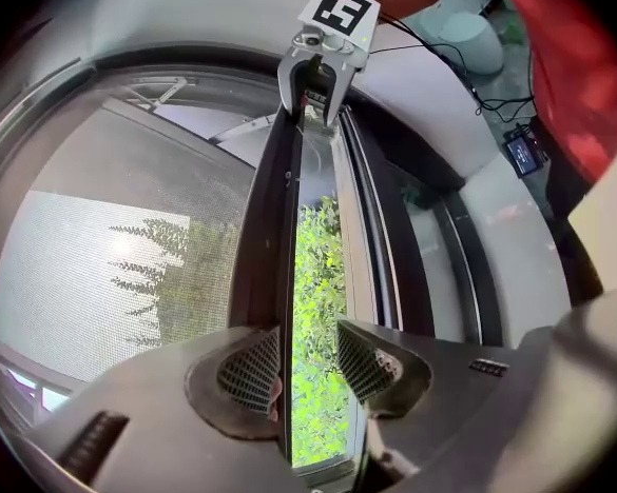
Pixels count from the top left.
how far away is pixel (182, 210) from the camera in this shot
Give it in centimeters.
34.6 cm.
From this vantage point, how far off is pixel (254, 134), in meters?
0.400 m.
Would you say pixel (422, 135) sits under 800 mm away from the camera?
Yes.
